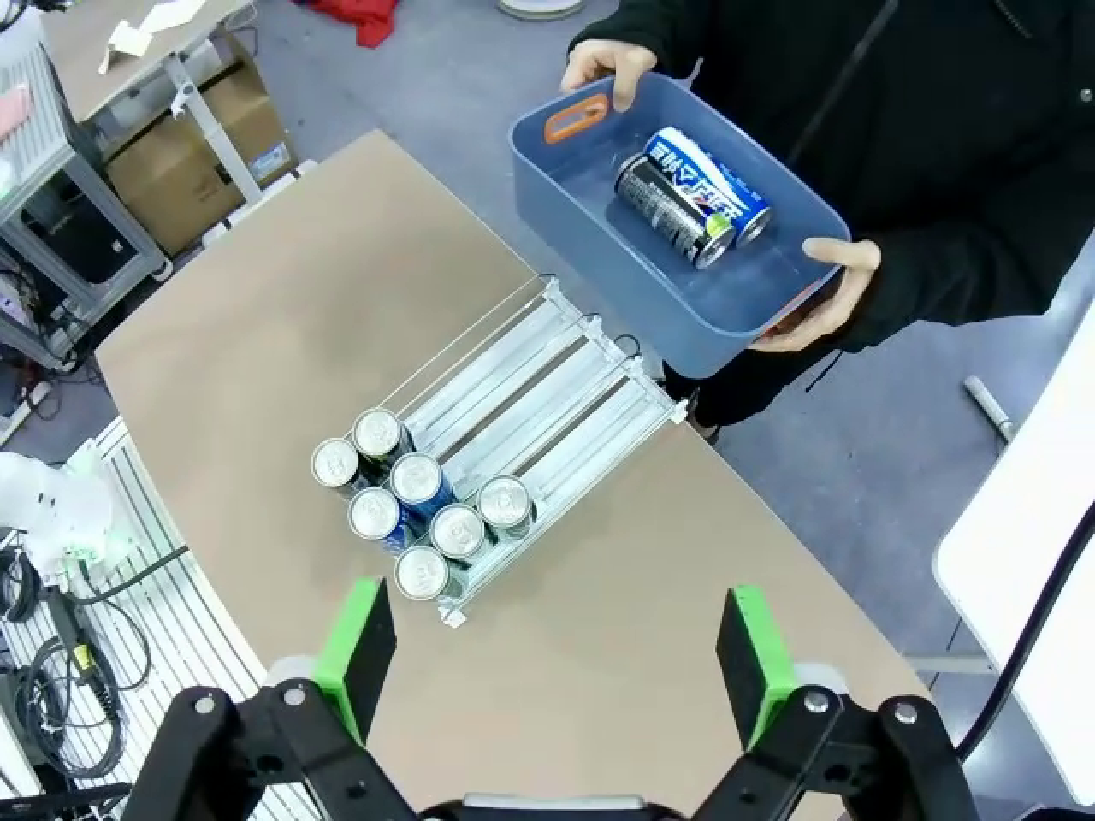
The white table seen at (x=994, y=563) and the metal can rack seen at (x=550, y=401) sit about 67 cm from each other.
